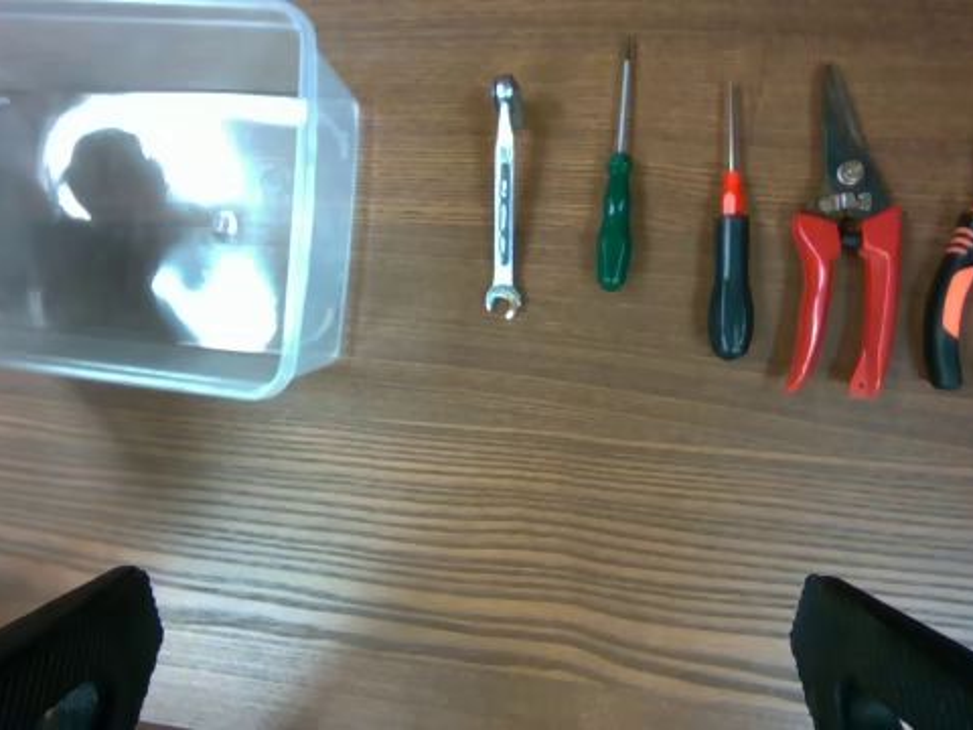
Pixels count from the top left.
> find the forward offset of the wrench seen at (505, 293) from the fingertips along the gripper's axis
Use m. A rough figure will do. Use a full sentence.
The axial distance from the jaws to the wrench seen at (505, 293) is 0.29 meters.
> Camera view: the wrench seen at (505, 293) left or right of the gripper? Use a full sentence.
To reach the wrench seen at (505, 293), the hand has to go right.
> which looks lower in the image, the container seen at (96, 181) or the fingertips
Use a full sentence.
The fingertips are lower in the image.
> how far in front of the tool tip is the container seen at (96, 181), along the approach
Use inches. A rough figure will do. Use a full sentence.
The gripper's remaining advance to be level with the container seen at (96, 181) is 14 inches.
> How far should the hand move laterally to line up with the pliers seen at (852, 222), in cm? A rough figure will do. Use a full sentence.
Compared with the fingertips, the pliers seen at (852, 222) sits off to the side by 20 centimeters right.
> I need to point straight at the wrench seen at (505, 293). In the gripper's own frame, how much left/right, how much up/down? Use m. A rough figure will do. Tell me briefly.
Shift 0.02 meters right and 0.05 meters down.
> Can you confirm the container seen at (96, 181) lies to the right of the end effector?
No.
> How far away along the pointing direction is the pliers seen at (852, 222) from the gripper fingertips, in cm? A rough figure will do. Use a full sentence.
The forward offset of the pliers seen at (852, 222) from the gripper's fingertips along the gripper's axis is 27 centimeters.
